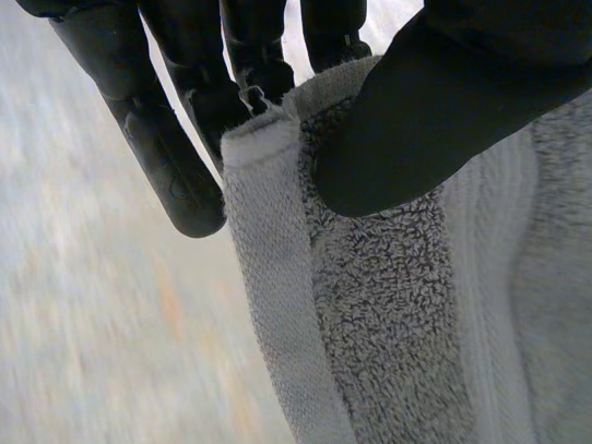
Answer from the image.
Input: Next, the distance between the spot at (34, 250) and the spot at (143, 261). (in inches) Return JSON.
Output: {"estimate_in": 5.4}
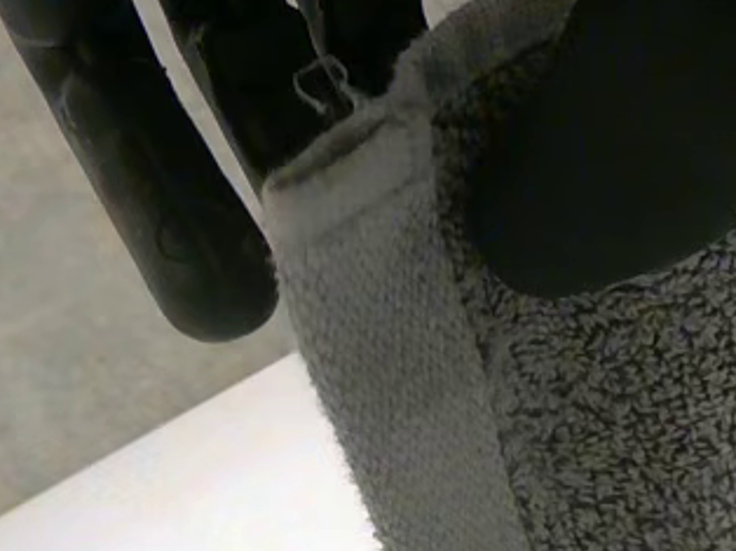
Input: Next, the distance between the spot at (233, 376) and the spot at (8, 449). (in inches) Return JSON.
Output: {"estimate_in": 6.7}
